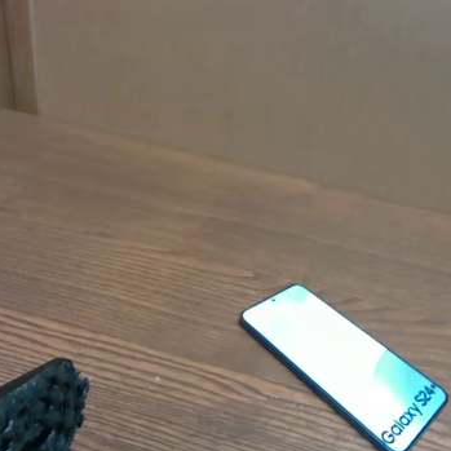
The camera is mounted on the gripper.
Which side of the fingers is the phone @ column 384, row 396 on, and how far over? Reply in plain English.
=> Estimate: 7 cm right.
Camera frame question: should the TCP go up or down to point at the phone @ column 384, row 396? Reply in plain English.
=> I'd say down.
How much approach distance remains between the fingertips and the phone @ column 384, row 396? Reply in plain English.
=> The phone @ column 384, row 396: 15 cm.
